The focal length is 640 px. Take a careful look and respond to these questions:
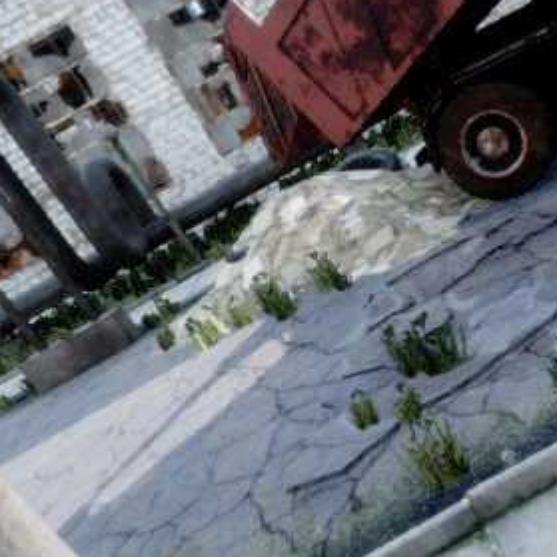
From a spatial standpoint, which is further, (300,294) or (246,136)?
(246,136)

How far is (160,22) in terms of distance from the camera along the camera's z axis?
121 feet

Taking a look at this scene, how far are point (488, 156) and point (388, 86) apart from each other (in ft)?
4.19

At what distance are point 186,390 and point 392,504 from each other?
425cm

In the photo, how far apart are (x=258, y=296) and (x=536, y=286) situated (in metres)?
3.82

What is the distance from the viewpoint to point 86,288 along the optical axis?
48.1ft

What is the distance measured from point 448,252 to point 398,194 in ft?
7.25

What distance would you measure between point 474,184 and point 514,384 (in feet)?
12.4

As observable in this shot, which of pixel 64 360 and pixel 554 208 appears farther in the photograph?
pixel 64 360

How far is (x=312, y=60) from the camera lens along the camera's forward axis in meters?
7.06

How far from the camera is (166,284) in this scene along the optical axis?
1475 centimetres

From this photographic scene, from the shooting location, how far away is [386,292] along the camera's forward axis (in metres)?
6.42

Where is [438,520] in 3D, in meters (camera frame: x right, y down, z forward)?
(0.71, 1.08, 2.71)

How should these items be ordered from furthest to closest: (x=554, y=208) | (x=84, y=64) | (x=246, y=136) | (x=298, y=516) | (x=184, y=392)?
1. (x=84, y=64)
2. (x=246, y=136)
3. (x=184, y=392)
4. (x=554, y=208)
5. (x=298, y=516)

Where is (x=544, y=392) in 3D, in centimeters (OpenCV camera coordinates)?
(148, 64, 332)

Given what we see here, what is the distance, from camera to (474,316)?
4.73 metres

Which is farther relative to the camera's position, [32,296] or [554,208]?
[32,296]

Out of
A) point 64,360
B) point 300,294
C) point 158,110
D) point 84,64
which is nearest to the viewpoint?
point 300,294

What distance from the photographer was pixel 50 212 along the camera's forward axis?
21.1 m

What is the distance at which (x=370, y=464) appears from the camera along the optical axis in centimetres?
373

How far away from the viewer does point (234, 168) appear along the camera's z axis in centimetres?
2076

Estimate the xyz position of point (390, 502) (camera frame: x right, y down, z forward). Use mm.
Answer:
(597, 1193, 3277)

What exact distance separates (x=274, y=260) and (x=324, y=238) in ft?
2.62
